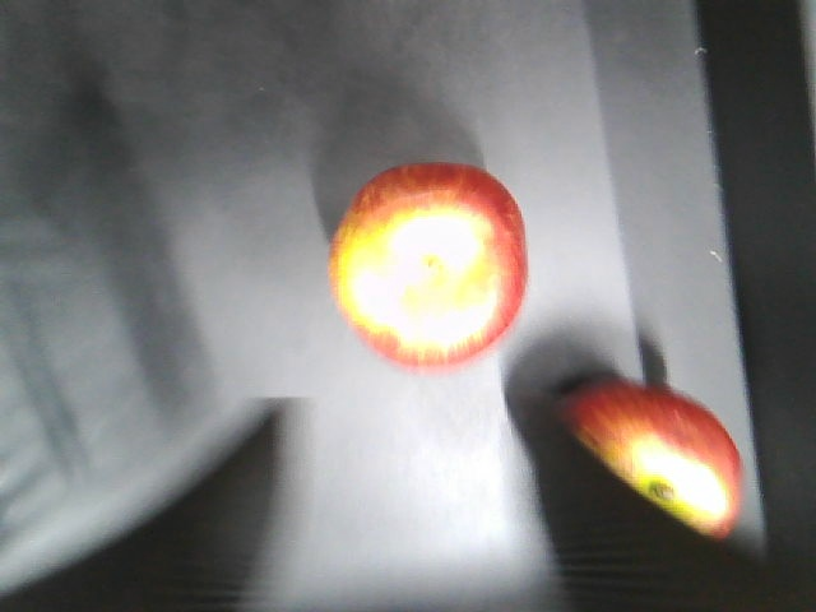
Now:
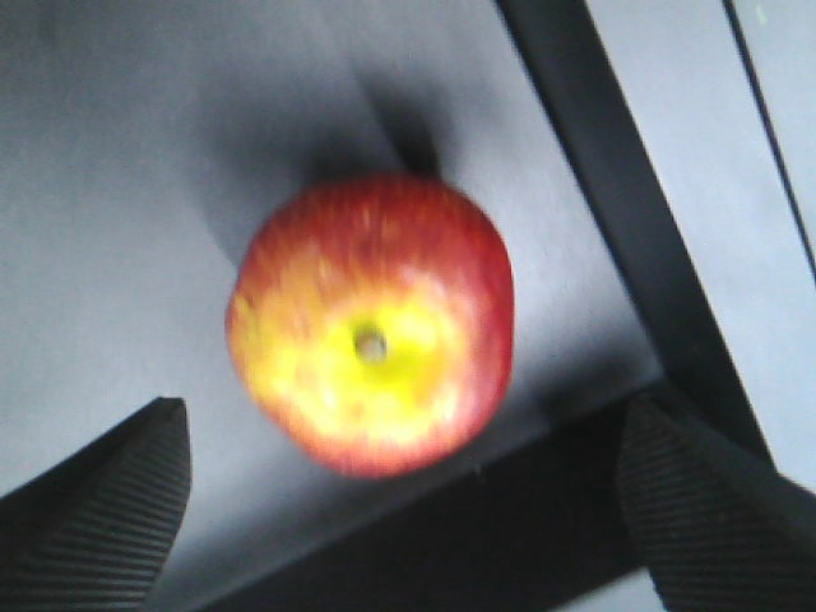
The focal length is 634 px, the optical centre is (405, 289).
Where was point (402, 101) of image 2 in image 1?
[656, 357]
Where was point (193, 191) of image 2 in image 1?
[499, 368]
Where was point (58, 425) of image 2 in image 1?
[332, 494]
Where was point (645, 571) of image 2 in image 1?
on the gripper
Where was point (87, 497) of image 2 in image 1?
on the gripper
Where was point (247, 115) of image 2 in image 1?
[556, 335]
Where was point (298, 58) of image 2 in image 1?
[602, 313]
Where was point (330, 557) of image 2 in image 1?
out of view
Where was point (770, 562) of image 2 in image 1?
on the gripper
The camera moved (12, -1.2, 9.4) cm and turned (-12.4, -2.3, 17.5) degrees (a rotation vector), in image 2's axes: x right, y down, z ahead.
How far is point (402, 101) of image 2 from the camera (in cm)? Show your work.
In image 1: (656, 357)
Lens distortion: small
Without the rotation = (656, 357) rotated by (12.4, 2.3, -17.5) degrees = (677, 136)
Shift in x = 677 − 402 = 275 px
Pixels from centre = 677 − 405 = 272 px
Depth = (focal length × move right − pixels from centre × move ahead) / shift = (634 × 12 − 272 × 9.4) / 275 = (7608 − 2556.8) / 275 = 5051.2 / 275 = 18.4 cm
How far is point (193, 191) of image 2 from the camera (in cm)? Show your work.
In image 1: (499, 368)
Lens distortion: small
Without the rotation = (499, 368) rotated by (12.4, 2.3, -17.5) degrees = (524, 196)
Shift in x = 524 − 193 = 331 px
Pixels from centre = 524 − 405 = 119 px
Depth = (focal length × move right − pixels from centre × move ahead) / shift = (634 × 12 − 119 × 9.4) / 331 = (7608 − 1118.6) / 331 = 6489.4 / 331 = 19.6 cm
